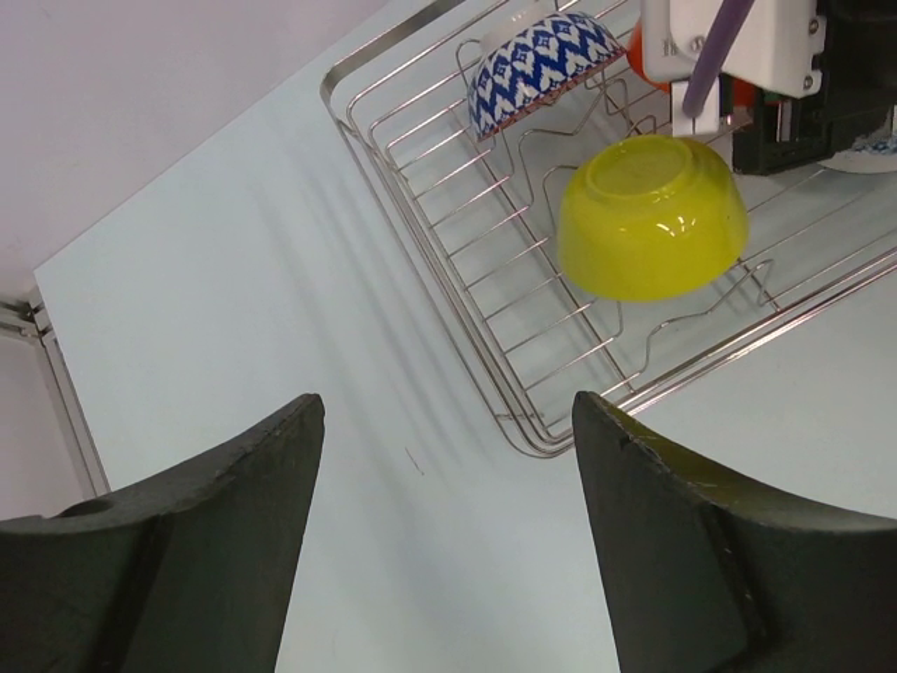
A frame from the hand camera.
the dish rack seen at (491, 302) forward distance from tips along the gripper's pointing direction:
20.8 cm
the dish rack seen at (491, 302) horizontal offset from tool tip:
3.2 cm right
